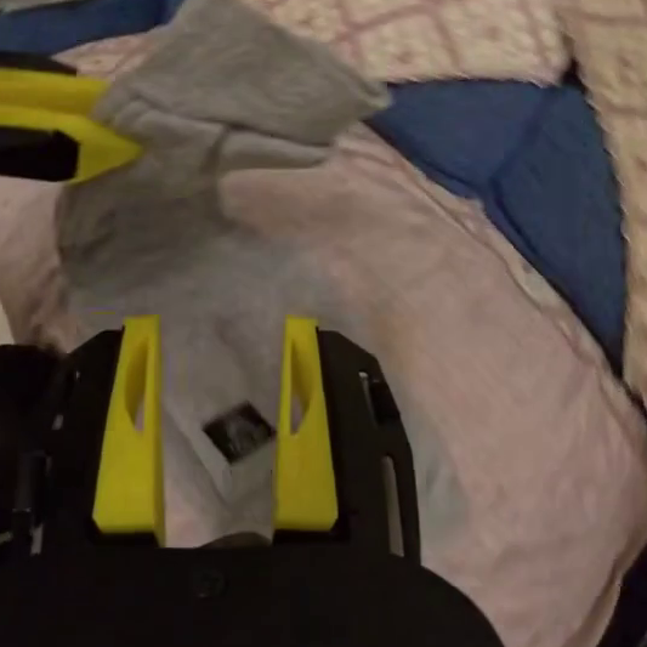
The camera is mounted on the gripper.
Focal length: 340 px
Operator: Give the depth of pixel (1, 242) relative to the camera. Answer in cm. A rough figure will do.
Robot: 33 cm
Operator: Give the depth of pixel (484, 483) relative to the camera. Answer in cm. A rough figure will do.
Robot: 36 cm
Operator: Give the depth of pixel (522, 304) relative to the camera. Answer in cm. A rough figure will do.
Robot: 52 cm
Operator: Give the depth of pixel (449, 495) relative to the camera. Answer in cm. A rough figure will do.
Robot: 34 cm
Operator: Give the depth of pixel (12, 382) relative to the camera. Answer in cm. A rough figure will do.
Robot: 21 cm
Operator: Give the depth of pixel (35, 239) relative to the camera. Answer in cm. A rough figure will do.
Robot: 35 cm
